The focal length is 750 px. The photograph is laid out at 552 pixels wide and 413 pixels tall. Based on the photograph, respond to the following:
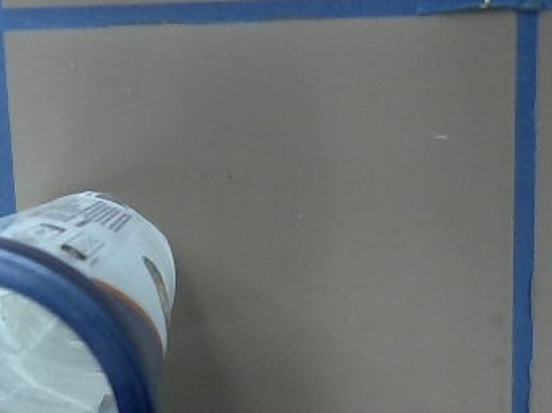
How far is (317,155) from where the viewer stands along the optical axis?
357mm

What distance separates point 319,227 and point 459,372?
95mm

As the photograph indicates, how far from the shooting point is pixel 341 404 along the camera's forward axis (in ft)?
1.153

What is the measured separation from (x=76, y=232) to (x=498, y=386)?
0.236 metres

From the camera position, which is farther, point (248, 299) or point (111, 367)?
point (248, 299)

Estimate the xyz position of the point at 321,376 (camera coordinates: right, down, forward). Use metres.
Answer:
(0.021, 0.081, 0.351)

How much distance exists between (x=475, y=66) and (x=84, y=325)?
26.9cm

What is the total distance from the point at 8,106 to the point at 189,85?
84 millimetres

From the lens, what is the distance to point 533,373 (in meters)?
0.361

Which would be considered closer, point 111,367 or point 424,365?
point 111,367

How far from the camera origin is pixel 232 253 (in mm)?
350

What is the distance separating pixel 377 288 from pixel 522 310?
6.9 cm

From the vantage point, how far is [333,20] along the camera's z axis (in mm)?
360

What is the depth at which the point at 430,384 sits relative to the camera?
35.6cm

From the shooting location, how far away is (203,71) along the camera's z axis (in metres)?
0.352

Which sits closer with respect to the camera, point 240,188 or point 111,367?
point 111,367

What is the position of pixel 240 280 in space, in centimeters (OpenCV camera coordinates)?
(-1.7, 3.5, 35.0)

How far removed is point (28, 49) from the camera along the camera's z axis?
344 mm

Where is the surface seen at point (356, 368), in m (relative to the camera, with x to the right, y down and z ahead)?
(0.038, 0.077, 0.353)

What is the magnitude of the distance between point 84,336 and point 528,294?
26.6 cm

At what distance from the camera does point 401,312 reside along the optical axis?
1.169 feet
